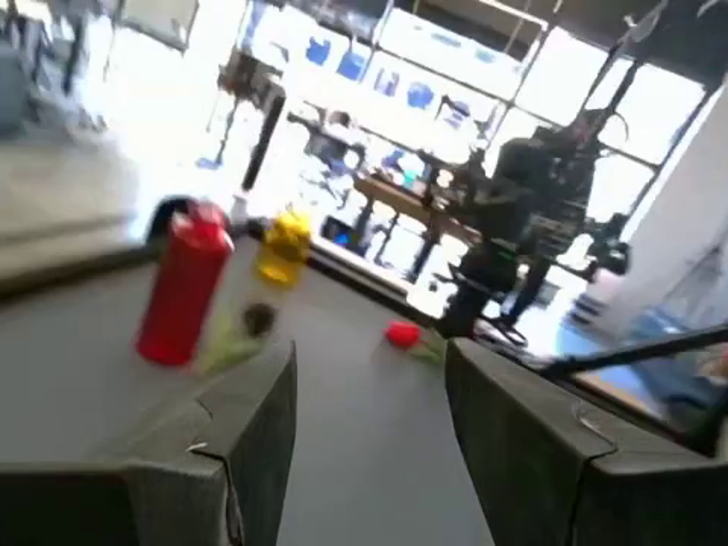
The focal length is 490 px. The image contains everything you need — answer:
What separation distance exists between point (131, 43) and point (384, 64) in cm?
216.0

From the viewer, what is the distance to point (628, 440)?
65 millimetres

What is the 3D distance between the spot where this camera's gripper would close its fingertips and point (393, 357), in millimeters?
509

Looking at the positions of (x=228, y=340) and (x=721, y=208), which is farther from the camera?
(x=721, y=208)

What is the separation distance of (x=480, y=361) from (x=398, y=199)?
2025 millimetres

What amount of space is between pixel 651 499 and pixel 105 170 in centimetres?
382.2

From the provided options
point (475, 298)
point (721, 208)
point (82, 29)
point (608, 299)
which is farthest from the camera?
point (608, 299)

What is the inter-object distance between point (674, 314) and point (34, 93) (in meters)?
5.483

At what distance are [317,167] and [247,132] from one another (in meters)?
0.715

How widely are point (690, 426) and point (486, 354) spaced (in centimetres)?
78.3

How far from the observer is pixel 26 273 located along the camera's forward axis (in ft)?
1.318

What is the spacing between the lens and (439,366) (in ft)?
2.120

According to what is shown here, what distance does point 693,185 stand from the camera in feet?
13.749

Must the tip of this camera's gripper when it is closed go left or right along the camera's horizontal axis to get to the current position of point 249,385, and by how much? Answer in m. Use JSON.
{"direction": "left", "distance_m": 0.020}

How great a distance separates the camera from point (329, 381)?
49.8 centimetres

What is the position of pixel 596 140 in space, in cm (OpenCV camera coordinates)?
(28.1, -16.1, 61.8)

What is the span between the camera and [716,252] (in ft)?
13.716

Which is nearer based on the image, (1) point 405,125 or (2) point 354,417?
(2) point 354,417

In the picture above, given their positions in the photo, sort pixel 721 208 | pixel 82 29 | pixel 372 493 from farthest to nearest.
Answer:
pixel 721 208 → pixel 82 29 → pixel 372 493

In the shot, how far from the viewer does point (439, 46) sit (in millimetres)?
4050

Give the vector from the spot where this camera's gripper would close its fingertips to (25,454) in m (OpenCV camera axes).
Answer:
(-0.202, 0.087, 0.162)

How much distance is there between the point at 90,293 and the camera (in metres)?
0.447

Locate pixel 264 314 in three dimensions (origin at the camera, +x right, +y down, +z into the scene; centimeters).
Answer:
(-10.6, 4.4, 51.3)

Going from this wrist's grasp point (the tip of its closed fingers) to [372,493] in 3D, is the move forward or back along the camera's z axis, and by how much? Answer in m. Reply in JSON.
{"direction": "forward", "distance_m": 0.266}

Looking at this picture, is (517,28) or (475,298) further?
(517,28)

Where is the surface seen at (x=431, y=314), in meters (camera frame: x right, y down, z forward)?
(0.101, 0.063, 0.756)

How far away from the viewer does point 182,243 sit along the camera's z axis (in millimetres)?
368
